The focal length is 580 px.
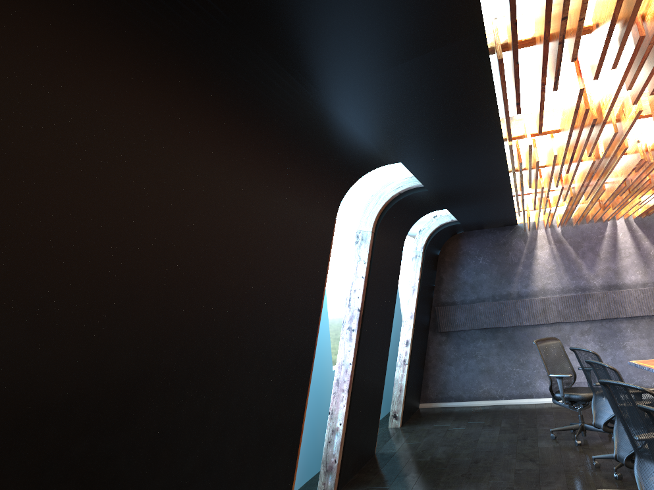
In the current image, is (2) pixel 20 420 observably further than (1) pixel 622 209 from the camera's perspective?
No

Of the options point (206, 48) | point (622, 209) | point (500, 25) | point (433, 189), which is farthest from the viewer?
point (622, 209)

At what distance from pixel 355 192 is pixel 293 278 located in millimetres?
4547

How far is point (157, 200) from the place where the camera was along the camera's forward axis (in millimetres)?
2714

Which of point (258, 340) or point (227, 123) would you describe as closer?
point (227, 123)

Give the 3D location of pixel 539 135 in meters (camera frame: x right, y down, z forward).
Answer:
(1.76, -0.90, 4.70)

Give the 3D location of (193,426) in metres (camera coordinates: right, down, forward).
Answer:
(-0.74, 0.99, 3.39)

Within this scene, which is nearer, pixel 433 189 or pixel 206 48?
pixel 206 48

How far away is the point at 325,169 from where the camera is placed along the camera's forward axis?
4.43 m

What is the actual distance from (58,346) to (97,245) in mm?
408

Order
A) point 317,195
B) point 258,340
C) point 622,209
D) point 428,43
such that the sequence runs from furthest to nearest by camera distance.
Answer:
point 622,209
point 317,195
point 258,340
point 428,43

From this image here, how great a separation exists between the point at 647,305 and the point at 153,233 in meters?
9.54

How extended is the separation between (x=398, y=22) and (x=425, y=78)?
2.36 ft

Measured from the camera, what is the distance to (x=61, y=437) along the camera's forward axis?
2420mm

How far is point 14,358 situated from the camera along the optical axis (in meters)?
2.12

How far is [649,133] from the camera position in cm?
560

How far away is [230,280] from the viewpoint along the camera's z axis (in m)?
3.51

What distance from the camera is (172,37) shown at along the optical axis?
2.29 meters

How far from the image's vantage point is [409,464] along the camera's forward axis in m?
7.31

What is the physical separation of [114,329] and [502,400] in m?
9.23

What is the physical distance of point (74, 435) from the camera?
2.49 m

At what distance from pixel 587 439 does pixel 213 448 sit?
576 centimetres

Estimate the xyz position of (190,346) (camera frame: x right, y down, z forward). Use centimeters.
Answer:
(-73, 53, 321)
